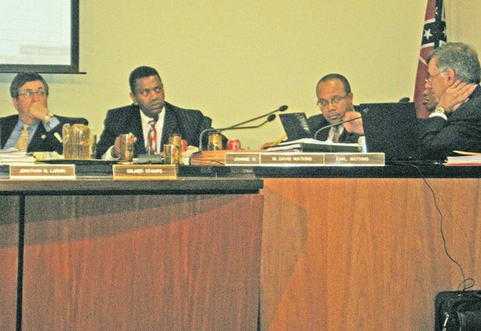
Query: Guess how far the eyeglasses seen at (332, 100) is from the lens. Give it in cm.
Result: Looking through the camera, the eyeglasses seen at (332, 100) is about 425.8 cm away.
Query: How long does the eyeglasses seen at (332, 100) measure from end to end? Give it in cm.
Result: End to end, the eyeglasses seen at (332, 100) spans about 14.0 cm.
